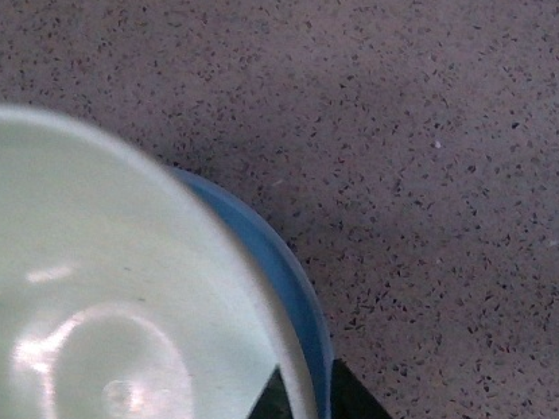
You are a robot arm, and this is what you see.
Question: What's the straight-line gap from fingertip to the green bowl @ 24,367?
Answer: 4in

